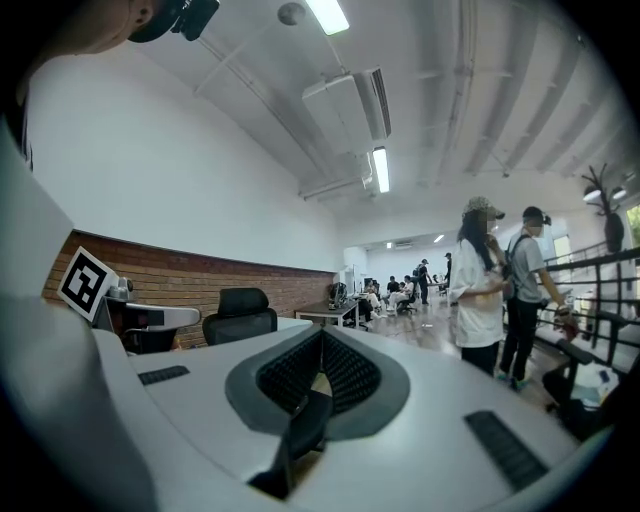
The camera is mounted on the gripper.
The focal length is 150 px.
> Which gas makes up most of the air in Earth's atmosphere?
Nitrogen makes up most of the air in Earth's atmosphere.
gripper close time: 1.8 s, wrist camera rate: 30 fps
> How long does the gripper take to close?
The gripper takes 1.8 s to close.
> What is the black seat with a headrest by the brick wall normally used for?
Sitting at a desk
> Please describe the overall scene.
This is a wide fisheye view of a large indoor room with white walls, a strip of brick along the left side and bright ceiling lights. Two people wearing caps stand on the right near a black railing, and more people can be seen in the background. Part of the gripper fills the lower foreground.
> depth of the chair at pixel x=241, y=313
~0.84 meters
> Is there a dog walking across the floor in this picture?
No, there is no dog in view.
